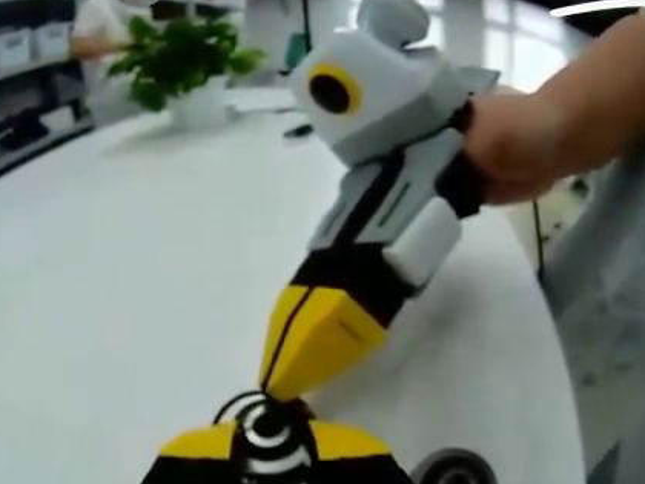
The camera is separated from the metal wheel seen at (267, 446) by 0.11 m.
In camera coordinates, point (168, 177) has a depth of 0.43 m.
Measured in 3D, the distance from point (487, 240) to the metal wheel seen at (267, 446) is 0.28 m.
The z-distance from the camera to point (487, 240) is 0.30 m.
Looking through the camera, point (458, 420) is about 0.14 m away.
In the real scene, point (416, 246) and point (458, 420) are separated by 0.10 m, point to point.
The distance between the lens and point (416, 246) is 0.11 m.
